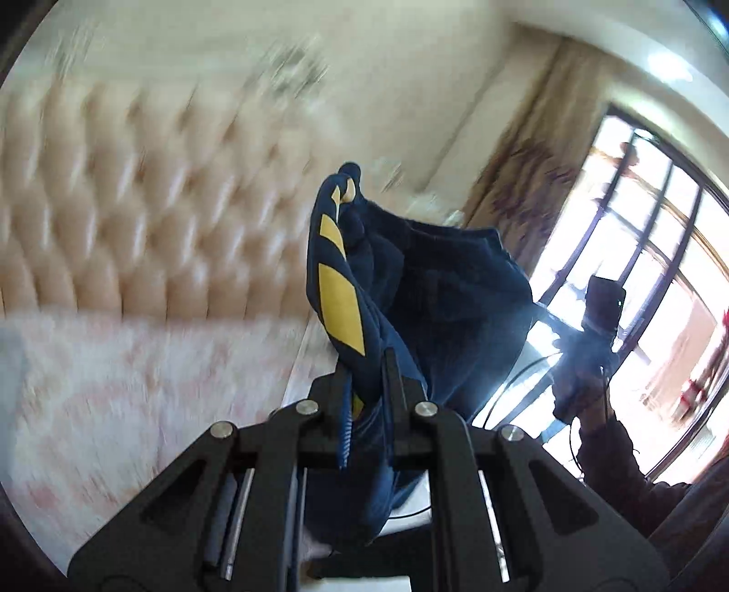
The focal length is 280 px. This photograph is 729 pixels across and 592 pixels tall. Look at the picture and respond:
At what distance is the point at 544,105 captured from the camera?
3.335ft

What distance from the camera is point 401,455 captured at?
69 mm

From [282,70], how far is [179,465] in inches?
38.52

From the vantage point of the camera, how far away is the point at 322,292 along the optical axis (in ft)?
0.417

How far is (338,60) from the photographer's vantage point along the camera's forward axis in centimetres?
74.8

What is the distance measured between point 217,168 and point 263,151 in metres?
0.153

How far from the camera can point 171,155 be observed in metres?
0.469

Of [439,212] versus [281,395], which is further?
[439,212]

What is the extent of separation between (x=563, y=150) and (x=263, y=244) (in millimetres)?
1453

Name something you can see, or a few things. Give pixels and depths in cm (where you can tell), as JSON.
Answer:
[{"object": "pink floral cover", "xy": [128, 392]}, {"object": "navy garment", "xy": [438, 292]}, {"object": "window", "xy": [638, 255]}, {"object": "sofa", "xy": [137, 255], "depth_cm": 48.2}]

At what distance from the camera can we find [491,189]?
1282mm

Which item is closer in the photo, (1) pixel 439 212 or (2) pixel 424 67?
(2) pixel 424 67

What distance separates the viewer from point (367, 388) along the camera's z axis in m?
0.110

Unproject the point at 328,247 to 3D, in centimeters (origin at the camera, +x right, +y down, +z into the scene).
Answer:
(-1.8, -2.4, 13.7)

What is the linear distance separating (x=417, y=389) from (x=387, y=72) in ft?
4.091

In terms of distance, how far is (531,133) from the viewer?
3.588 feet

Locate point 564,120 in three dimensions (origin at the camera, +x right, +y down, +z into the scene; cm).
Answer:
(104.8, -92.2, 96.5)

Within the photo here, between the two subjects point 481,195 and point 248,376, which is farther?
point 481,195
